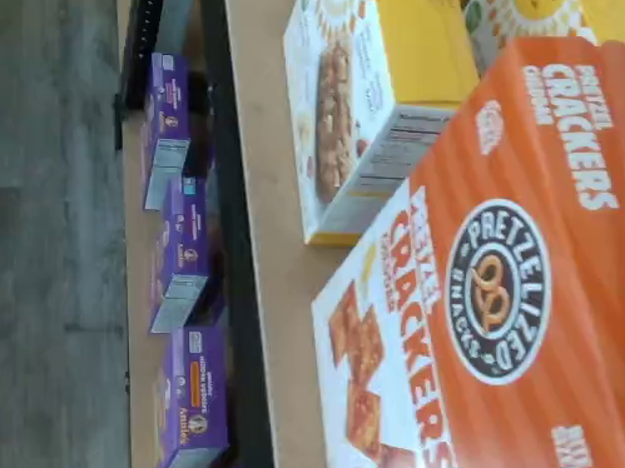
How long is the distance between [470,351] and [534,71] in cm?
8.8

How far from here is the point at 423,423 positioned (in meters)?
0.269

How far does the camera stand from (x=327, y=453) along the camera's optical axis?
0.366 m

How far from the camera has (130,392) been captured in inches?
40.17

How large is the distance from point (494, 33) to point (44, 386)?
830mm

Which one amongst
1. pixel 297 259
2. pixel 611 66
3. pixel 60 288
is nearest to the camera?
pixel 611 66

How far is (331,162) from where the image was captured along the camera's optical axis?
1.271 ft

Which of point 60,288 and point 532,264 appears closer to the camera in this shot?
point 532,264

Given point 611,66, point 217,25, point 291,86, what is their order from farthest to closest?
1. point 217,25
2. point 291,86
3. point 611,66

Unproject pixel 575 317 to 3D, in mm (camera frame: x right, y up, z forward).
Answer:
(68, -21, 195)

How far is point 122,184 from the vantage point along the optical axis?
1.238 meters

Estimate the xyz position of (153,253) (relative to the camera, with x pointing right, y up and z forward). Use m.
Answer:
(-0.220, -0.027, 1.044)

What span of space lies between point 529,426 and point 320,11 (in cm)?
27.2

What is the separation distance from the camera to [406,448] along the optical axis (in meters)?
0.282

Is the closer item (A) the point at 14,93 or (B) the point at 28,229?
(B) the point at 28,229

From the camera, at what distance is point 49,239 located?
3.784 feet

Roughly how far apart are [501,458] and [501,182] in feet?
0.270

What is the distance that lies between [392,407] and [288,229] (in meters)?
0.157

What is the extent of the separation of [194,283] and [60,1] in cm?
72.7

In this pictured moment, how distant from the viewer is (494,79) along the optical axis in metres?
0.240

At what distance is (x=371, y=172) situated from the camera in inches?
14.17

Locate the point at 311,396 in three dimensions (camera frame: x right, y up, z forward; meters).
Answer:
(-0.001, -0.082, 0.382)

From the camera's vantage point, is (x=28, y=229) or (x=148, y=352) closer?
(x=148, y=352)
